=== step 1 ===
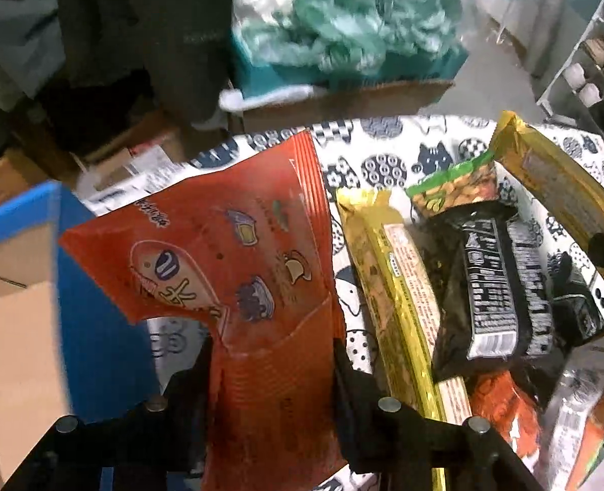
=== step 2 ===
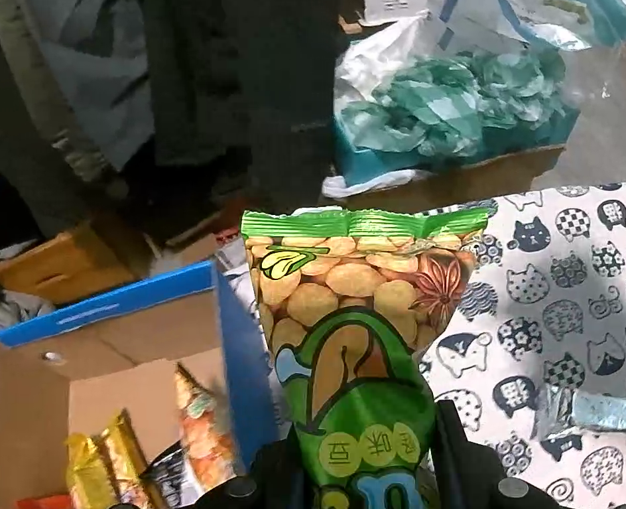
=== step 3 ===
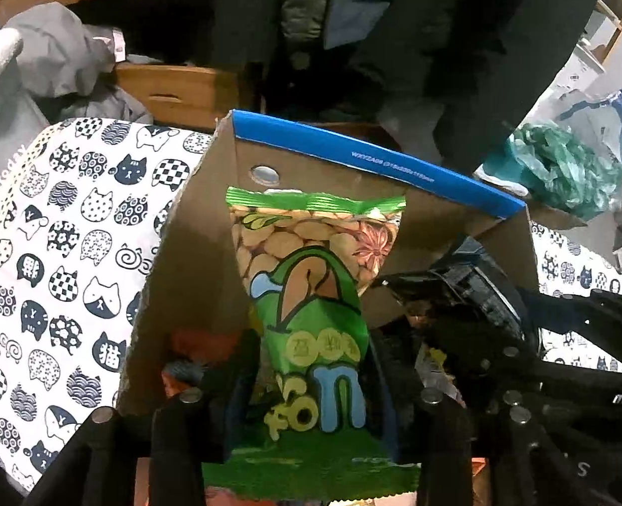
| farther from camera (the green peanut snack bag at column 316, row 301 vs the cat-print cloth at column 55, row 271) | the cat-print cloth |
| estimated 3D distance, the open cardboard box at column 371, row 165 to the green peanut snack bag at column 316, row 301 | 122 mm |
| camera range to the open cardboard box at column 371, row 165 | 194 mm |
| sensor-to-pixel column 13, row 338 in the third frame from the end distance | 179 mm |
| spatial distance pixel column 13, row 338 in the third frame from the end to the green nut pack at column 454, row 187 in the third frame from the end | 401 mm |
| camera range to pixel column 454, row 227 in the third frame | 238 mm |
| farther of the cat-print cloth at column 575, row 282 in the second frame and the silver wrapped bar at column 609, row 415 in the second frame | the cat-print cloth |
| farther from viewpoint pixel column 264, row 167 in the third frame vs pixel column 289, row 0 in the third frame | pixel column 289, row 0 in the third frame |
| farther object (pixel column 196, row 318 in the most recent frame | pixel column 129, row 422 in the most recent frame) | pixel column 196, row 318 in the most recent frame |
